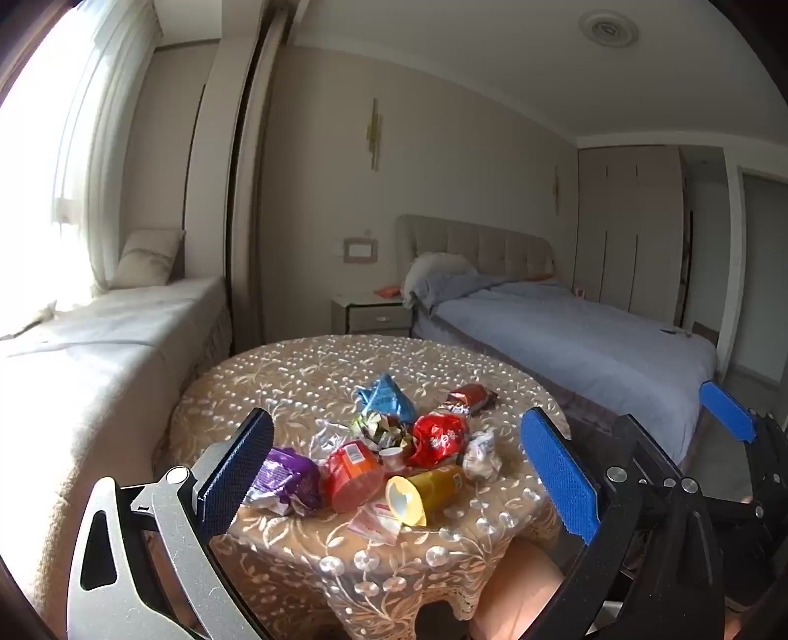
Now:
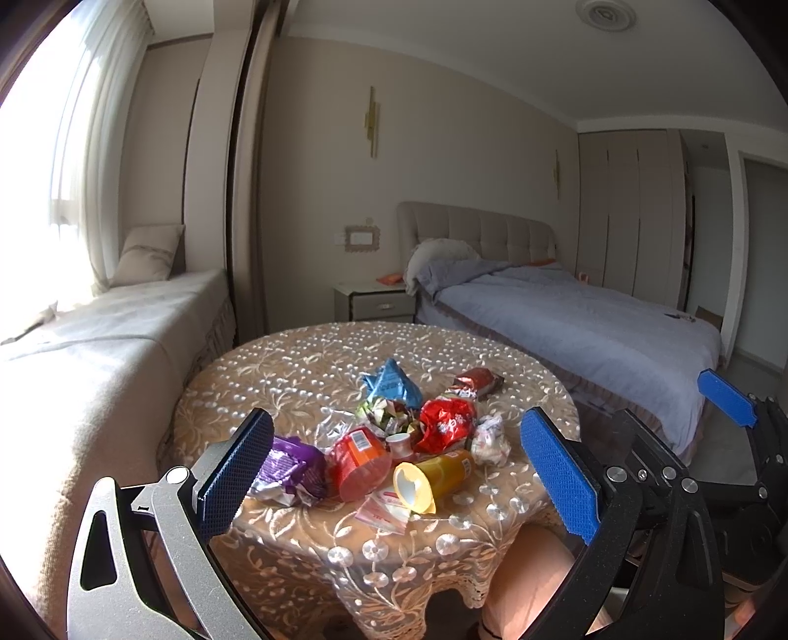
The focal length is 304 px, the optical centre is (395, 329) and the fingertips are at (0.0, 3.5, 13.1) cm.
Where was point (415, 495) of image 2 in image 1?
[407, 507]
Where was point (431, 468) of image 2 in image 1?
[422, 482]
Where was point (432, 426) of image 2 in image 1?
[425, 441]
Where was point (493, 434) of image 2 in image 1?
[485, 450]
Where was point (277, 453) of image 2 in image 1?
[272, 464]
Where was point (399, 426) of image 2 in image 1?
[392, 440]
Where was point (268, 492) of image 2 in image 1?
[262, 501]
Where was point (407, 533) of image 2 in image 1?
[397, 545]
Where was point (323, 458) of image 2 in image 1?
[317, 470]
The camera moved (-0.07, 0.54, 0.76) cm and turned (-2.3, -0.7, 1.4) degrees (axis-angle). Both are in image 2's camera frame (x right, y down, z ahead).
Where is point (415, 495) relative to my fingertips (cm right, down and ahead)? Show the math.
Match in image 1: (407, 507)
Lens distortion: too large to triangulate
Depth ≈ 27.2 cm
Right of the camera ≈ 2.1 cm
Down from the camera ≈ 16.6 cm
From the fingertips = (right, down, depth) - fingertips = (2.1, 16.6, 27.2) - (0.0, 3.5, 13.1) = (2.1, 13.1, 14.1) cm
Between the fingers? no
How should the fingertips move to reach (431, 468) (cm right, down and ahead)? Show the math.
Match in image 1: (422, 482)
Lens distortion: small
Without the rotation = (422, 482) rotated by (2.3, 0.7, -1.4) degrees = (429, 466)
Parallax in x = 429 - 431 = -2 px, too small to triangulate
Depth ≈ 28.3 cm
Right of the camera ≈ 3.6 cm
Down from the camera ≈ 14.1 cm
From the fingertips = (right, down, depth) - fingertips = (3.6, 14.1, 28.3) - (0.0, 3.5, 13.1) = (3.6, 10.6, 15.2) cm
Between the fingers? no
